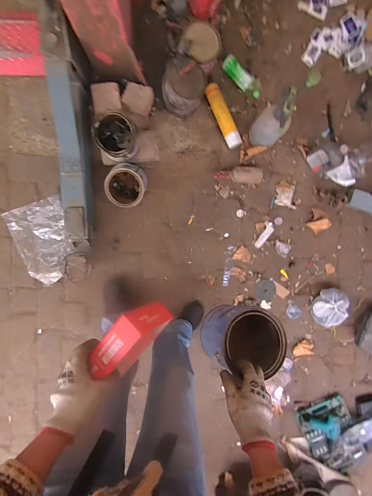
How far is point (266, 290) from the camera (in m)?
1.234
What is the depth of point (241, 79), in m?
1.073
